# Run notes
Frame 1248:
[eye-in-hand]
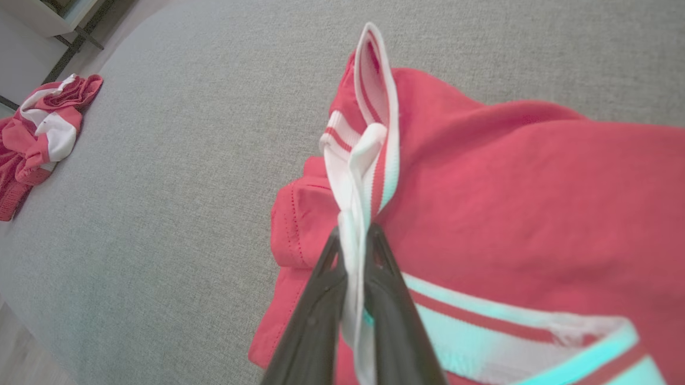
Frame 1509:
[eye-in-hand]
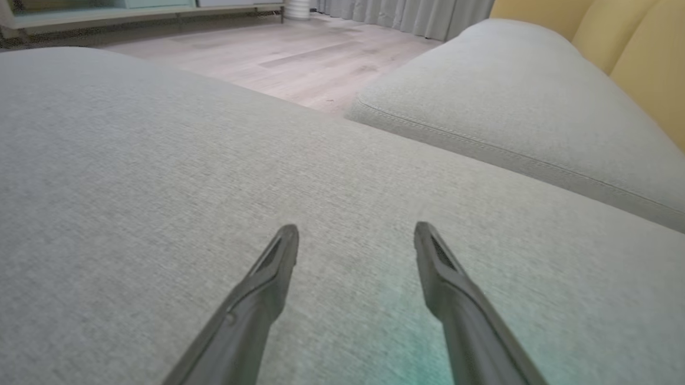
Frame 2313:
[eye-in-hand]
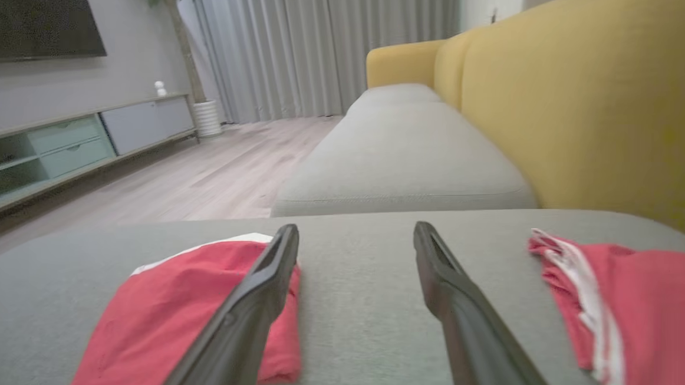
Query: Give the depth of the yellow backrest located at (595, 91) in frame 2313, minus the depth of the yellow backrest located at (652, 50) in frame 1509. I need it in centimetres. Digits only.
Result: -35
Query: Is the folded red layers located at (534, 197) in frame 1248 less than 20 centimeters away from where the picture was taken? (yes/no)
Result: Yes.
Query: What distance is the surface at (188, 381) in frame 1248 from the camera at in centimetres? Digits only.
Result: 18
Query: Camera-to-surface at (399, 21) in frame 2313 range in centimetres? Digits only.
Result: 325
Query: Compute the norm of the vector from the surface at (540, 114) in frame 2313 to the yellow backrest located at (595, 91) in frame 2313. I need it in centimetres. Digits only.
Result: 15
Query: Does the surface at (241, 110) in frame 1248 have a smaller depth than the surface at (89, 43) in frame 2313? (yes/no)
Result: Yes.
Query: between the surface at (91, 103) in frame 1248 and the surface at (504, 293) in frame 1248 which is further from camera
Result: surface at (91, 103) in frame 1248
